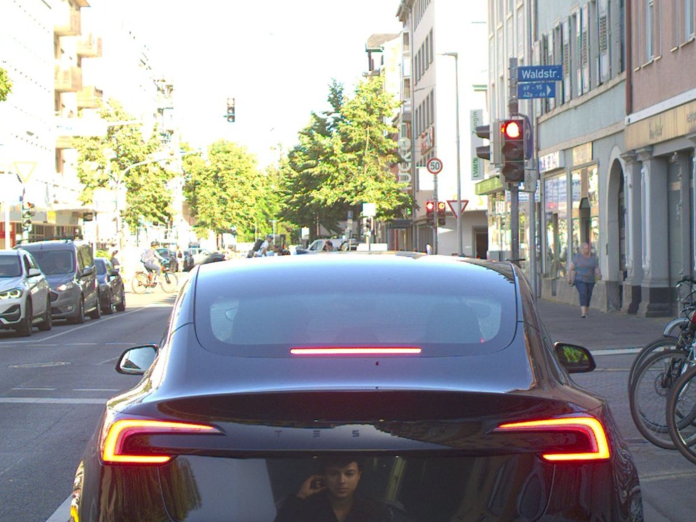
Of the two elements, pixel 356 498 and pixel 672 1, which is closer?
pixel 356 498

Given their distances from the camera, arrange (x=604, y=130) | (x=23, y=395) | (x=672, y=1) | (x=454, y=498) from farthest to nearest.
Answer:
1. (x=604, y=130)
2. (x=672, y=1)
3. (x=23, y=395)
4. (x=454, y=498)

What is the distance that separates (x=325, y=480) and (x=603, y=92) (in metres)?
40.7

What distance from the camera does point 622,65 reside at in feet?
139

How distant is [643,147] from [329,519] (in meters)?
35.4

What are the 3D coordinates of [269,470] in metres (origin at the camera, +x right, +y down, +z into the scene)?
(-0.23, 0.61, 5.75)

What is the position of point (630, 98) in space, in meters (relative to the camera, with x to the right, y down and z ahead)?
(6.02, -3.45, 41.97)

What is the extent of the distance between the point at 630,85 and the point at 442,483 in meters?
36.9

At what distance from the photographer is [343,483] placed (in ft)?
18.8

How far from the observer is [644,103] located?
3967cm

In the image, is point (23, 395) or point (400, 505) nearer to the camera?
point (400, 505)

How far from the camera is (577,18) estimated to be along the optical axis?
50.4 m

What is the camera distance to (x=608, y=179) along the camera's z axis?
45.9m

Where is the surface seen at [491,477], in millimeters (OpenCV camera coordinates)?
(432, 647, 5913)

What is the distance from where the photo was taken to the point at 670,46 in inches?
1492

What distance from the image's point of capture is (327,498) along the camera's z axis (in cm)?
573

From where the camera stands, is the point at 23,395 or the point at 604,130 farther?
the point at 604,130

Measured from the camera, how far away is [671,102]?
3707 cm

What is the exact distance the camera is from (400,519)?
5.69m

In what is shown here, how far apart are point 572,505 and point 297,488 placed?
799 millimetres

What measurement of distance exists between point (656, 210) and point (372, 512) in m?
33.9

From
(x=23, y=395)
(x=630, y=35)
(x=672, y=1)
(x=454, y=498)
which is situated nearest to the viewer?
(x=454, y=498)

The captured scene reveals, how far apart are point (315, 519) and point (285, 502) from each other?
114 millimetres
